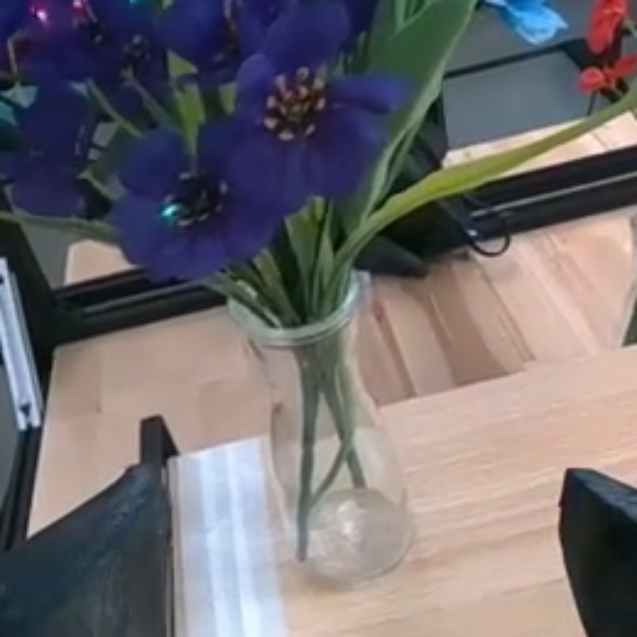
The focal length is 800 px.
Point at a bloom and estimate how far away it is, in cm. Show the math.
Location: (194, 216)
Edge pixels: (140, 143), (232, 260)
Span in pixels = √((232 − 140)² + (260 − 143)²) = 149 px
Actual span ≈ 3.0 cm
Distance from the camera = focal length × actual span ÷ span in pixels = 800 × 3.0 ÷ 149 = 16.1 cm
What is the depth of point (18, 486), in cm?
65.0
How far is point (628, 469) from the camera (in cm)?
36.5
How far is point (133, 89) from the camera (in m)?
0.17
